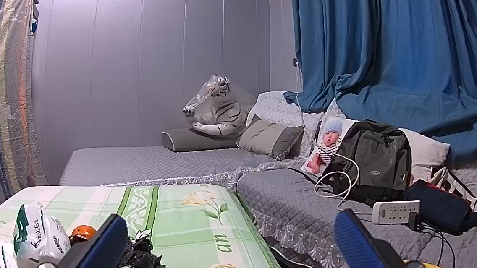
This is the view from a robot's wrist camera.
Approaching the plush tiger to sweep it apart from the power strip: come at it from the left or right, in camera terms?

Right.

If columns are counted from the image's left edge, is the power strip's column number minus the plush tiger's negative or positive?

Positive.

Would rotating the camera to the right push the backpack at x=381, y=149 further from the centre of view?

No.

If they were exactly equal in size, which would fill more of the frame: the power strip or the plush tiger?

The power strip.

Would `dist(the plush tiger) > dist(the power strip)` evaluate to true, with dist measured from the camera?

Yes.

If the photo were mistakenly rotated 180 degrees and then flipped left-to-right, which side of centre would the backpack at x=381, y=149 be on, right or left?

Right.

